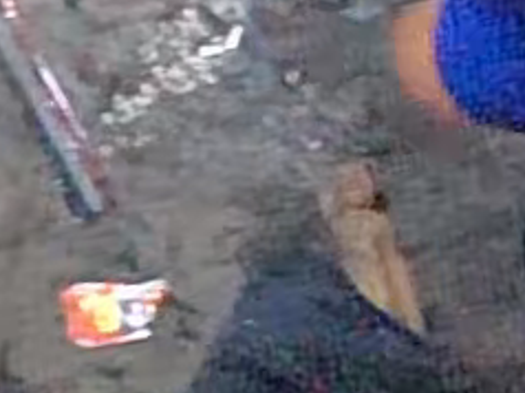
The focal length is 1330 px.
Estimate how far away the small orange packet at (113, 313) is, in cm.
138.9
